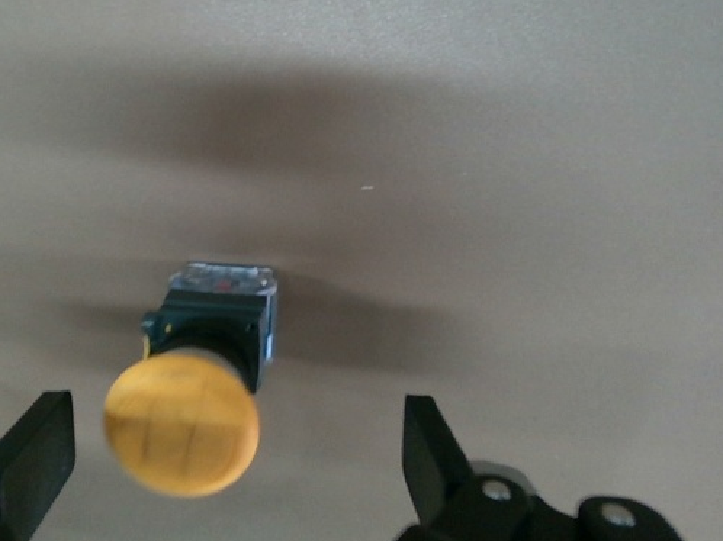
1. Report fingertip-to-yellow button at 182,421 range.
Approximately 3.3 centimeters.
